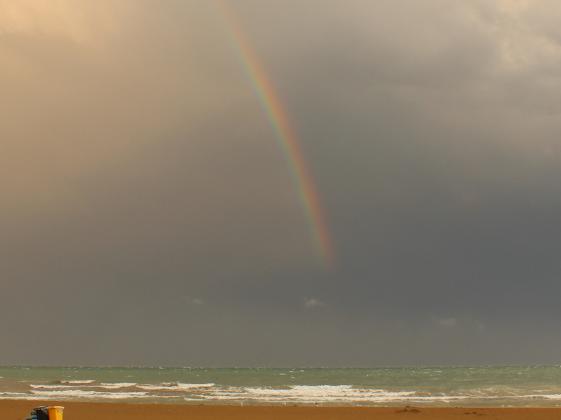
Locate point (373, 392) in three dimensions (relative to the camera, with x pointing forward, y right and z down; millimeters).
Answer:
(52617, 8067, 15684)

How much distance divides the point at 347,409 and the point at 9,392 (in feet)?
100

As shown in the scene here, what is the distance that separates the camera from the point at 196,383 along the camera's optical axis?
71555 millimetres

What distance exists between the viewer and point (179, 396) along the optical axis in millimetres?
46101

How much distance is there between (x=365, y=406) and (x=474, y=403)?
321 inches

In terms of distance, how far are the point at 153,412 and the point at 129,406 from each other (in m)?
4.53

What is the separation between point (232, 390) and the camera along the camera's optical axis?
179 feet

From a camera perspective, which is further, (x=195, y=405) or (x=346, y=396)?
(x=346, y=396)

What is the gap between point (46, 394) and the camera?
155 feet

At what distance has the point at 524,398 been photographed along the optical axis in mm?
41693

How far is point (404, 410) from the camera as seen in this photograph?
30.4 metres

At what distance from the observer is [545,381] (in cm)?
7232

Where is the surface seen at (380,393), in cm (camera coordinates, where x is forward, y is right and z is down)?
(5124, 842, 1534)

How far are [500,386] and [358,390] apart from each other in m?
15.0

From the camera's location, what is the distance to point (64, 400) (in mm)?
39338

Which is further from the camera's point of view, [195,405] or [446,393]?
[446,393]

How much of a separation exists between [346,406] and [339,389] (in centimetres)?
2490

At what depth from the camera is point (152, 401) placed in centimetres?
4003

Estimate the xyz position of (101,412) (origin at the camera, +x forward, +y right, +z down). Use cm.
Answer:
(2915, -812, 933)

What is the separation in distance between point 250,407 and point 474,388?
32690 mm
